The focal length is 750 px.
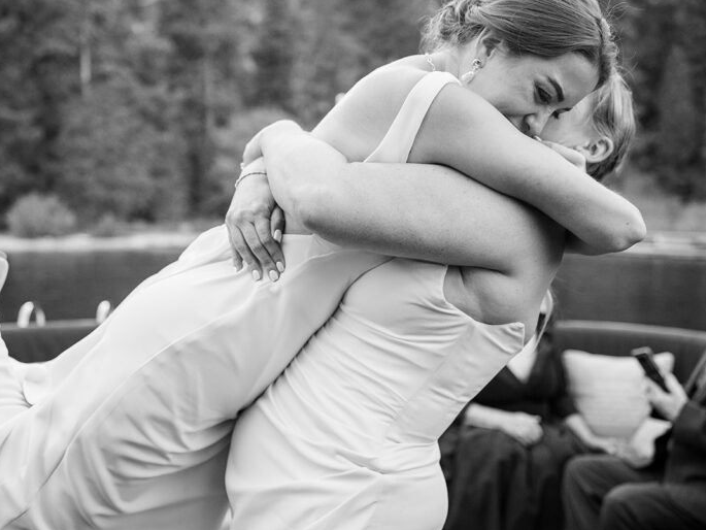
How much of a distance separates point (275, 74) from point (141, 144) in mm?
3835

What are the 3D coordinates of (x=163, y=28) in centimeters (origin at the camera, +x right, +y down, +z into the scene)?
(-417, -519, 1644)

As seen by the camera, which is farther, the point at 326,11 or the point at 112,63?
the point at 326,11

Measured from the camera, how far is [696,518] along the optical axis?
2.24 m

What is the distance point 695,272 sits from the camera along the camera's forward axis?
8.63m

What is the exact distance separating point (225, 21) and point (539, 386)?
51.5 feet

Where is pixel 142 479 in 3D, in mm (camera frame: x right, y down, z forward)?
(-273, 278, 949)

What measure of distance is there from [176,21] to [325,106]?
3767mm

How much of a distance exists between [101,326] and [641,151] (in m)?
11.3

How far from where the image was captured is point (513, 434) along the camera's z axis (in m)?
2.93

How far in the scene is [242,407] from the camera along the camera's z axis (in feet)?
3.11

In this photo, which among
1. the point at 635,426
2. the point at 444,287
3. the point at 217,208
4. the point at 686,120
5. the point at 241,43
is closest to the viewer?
the point at 444,287

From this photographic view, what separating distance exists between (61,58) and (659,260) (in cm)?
1044

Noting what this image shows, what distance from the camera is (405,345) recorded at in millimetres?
876

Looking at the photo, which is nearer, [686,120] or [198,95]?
[686,120]

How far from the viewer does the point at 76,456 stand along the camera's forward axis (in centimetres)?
90

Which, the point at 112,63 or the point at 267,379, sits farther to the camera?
the point at 112,63

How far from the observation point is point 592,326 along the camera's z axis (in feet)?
12.2

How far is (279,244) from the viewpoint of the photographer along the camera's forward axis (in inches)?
35.3

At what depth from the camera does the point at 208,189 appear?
579 inches

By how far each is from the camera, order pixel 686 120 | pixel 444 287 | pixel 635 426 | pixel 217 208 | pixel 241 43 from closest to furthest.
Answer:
pixel 444 287 < pixel 635 426 < pixel 686 120 < pixel 217 208 < pixel 241 43

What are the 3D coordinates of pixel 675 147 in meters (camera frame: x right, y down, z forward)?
(4.71, -1.70, 11.27)

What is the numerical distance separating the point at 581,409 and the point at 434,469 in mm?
2645
